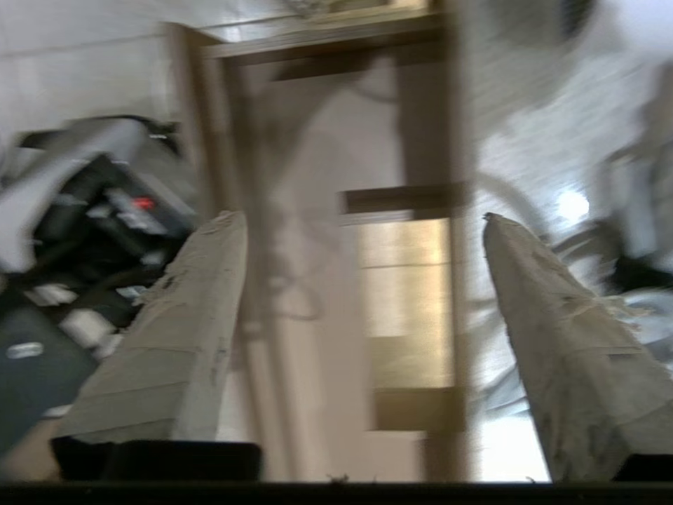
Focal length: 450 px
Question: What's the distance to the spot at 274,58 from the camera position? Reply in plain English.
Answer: About 28.7in.

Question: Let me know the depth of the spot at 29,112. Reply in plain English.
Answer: About 46.4in.

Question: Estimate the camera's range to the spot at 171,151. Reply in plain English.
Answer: Somewhere near 35.2in.

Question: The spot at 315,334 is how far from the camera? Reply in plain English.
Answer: The depth is 37.3in.

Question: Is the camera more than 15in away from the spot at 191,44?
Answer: yes

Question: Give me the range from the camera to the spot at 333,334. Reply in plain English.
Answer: That's 37.0in.

